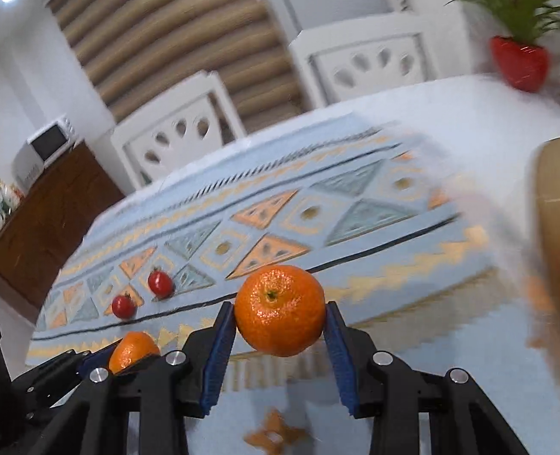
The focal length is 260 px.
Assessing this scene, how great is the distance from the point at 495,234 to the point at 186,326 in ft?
0.94

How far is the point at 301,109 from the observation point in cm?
167.2

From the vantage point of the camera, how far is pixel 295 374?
0.523 ft

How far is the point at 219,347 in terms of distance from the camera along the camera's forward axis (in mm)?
86

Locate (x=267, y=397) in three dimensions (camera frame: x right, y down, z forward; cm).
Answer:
(-0.8, 11.5, 15.3)

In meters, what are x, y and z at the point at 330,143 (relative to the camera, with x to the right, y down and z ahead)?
(0.070, -0.118, 0.353)

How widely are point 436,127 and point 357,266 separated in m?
0.27

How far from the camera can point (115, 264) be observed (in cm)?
34.9

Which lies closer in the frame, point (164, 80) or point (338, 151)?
point (338, 151)

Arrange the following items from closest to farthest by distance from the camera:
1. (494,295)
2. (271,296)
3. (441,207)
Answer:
1. (271,296)
2. (494,295)
3. (441,207)

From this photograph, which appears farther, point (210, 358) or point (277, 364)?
point (277, 364)

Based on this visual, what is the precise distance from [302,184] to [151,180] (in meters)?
0.58

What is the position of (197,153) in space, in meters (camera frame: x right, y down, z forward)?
(-0.221, -0.204, 0.674)

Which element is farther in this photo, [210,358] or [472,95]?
[472,95]

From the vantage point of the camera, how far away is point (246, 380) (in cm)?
16.8

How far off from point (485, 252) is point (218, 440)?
24.3 centimetres

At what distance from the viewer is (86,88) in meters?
1.31

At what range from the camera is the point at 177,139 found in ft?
2.16

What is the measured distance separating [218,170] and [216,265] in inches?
8.78

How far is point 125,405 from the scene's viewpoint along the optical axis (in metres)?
0.06

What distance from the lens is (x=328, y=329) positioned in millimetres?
103

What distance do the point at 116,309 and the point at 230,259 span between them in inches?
5.86

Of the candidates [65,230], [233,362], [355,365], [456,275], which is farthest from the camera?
[65,230]
